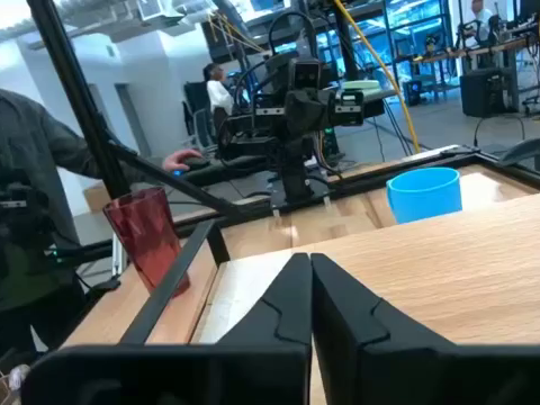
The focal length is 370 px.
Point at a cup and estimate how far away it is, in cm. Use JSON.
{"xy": [431, 190], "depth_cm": 43.9}
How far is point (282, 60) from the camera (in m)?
0.620
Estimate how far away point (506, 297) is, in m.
0.151
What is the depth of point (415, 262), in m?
0.192
